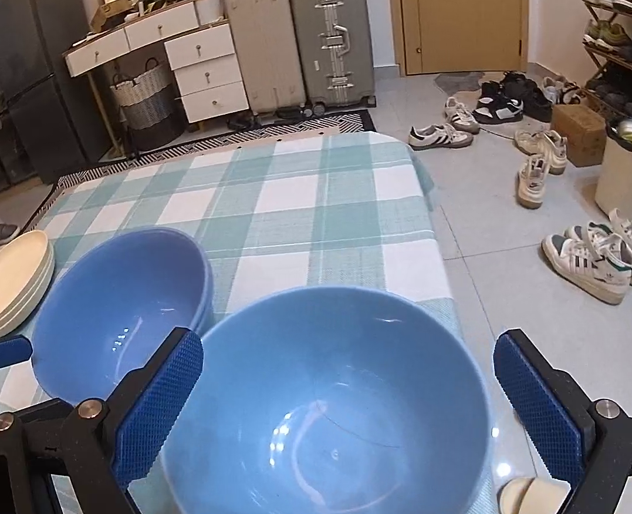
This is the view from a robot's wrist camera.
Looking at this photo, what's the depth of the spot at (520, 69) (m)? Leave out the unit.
2.2

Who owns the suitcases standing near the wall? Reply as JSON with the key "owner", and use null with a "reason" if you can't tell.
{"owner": null, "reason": "The photo doesn't show who owns the suitcases."}

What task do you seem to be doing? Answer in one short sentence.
I seem to be handling blue bowls on a table, perhaps to move or stack them.

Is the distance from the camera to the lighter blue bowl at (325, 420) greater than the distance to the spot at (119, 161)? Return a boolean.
false

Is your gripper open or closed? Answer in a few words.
It is open.

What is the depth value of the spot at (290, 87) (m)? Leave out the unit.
1.9

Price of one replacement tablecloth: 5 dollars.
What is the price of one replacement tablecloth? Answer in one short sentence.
One replacement tablecloth costs 5 dollars.

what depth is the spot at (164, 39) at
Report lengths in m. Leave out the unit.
1.6

